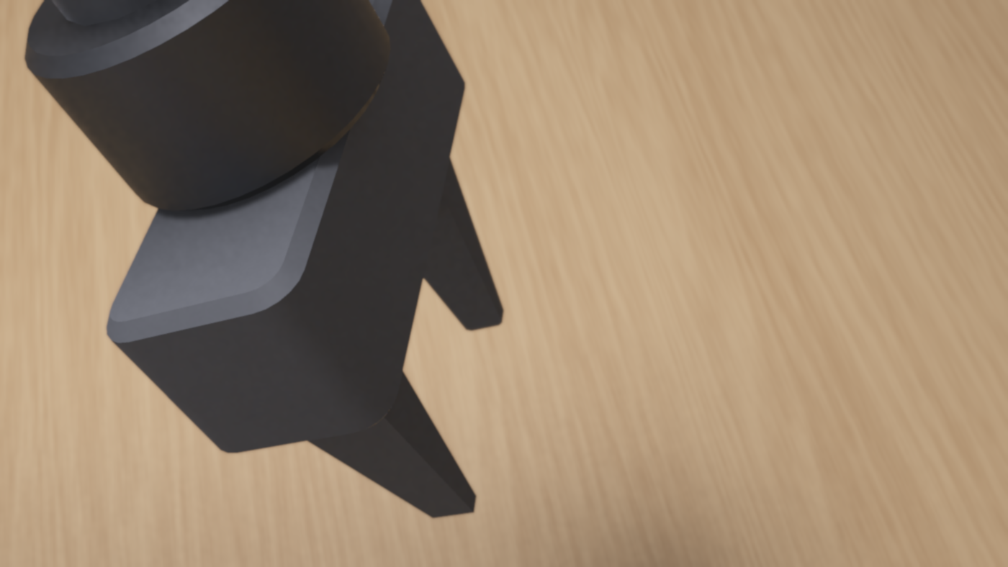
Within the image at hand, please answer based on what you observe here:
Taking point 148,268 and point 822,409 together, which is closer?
point 148,268

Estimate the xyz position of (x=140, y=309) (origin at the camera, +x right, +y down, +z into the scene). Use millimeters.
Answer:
(-70, 5, 213)

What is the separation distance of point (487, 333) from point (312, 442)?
0.35 m

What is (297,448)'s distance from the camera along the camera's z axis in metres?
0.57

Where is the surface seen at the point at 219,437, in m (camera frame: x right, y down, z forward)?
(-0.060, 0.033, 0.233)

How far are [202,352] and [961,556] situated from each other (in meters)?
0.44

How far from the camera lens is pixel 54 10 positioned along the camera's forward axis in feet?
0.74

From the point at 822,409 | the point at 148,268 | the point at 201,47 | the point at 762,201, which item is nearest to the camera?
the point at 201,47

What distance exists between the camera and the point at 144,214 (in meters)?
0.65

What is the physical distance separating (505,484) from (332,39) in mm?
374

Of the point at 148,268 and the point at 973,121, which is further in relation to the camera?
the point at 973,121

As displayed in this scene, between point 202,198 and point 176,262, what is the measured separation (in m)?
0.01

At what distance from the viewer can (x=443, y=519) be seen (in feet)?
1.80

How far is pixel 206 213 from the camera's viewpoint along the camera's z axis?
0.747 feet

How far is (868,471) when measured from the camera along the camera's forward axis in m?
0.56

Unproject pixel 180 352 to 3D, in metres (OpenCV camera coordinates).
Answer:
(-0.063, 0.013, 0.213)

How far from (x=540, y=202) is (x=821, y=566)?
25.6cm

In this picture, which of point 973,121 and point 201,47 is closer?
point 201,47

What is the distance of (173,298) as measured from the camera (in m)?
0.21

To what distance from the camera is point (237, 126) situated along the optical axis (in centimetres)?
21.1

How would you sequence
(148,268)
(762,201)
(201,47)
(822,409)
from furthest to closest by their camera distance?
(762,201) > (822,409) > (148,268) > (201,47)

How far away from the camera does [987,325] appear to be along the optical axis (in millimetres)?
598

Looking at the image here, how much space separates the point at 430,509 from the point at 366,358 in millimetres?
84
